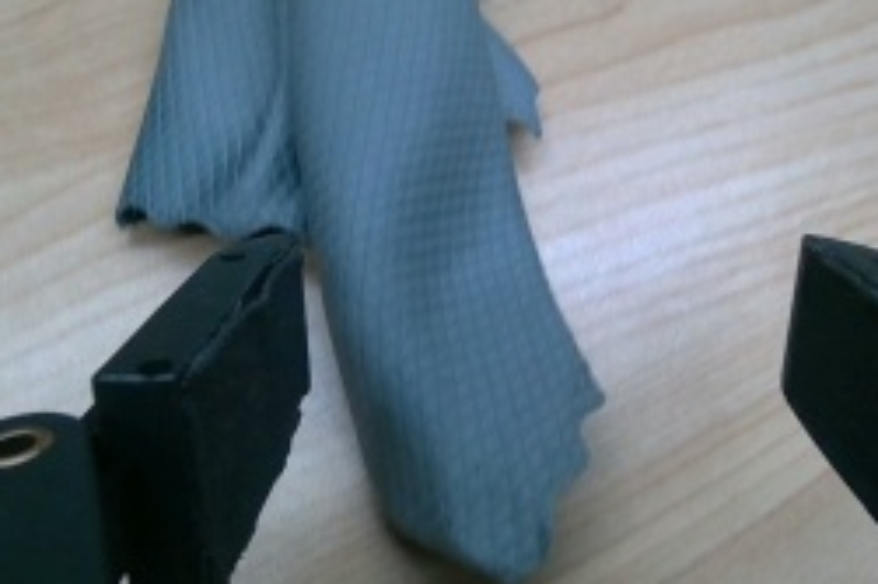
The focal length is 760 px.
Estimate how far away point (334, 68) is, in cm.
14.3
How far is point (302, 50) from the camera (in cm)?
14.7
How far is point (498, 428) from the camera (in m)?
0.120
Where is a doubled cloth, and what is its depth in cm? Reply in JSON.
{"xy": [344, 89], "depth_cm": 14.1}
